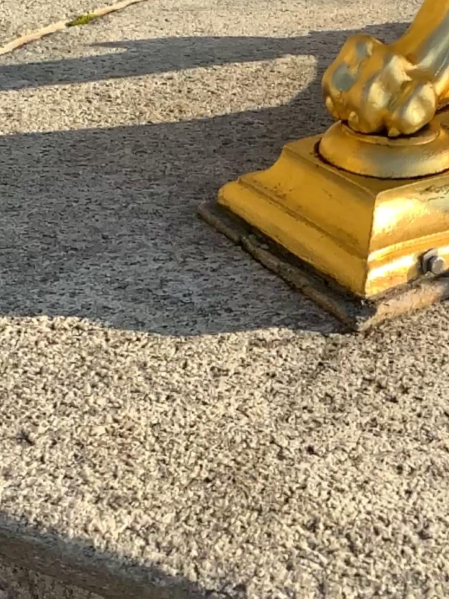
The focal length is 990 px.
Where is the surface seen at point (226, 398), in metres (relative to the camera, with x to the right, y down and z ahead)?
(0.00, 0.06, 0.62)

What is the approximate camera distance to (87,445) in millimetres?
589

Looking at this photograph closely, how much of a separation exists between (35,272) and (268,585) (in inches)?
13.8

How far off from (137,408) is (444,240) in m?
0.27

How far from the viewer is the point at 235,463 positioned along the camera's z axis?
1.88 ft

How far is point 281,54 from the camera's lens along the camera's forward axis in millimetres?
1205

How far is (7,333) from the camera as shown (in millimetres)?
687

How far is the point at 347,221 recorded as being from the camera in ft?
2.38

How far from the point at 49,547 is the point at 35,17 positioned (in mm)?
950

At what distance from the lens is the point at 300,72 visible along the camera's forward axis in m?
1.14

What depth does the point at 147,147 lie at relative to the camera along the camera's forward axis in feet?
3.15

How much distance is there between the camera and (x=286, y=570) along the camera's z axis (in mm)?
501

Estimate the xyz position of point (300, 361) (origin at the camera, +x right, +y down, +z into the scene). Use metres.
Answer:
(0.05, 0.04, 0.66)

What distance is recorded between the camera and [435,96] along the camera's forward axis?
0.75 metres

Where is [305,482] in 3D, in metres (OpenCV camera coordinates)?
(0.05, 0.10, 0.56)
